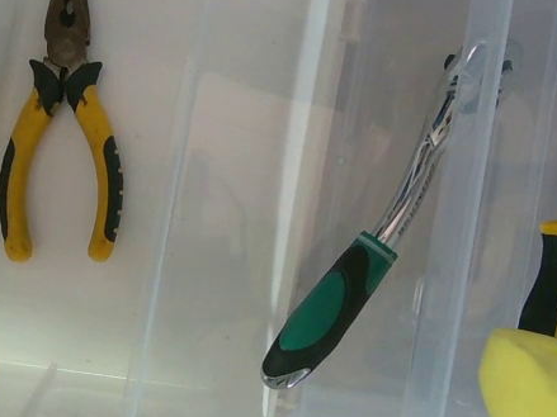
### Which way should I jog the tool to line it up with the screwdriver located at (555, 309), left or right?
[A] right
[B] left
[A] right

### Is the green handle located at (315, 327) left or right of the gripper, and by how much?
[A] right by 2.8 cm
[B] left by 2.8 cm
[A] right by 2.8 cm

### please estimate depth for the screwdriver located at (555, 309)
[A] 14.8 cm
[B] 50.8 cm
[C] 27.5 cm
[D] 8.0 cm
[A] 14.8 cm

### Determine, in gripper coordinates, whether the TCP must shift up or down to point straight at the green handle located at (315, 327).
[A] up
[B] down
[B] down

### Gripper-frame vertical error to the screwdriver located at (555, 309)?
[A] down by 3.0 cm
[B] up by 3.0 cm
[A] down by 3.0 cm

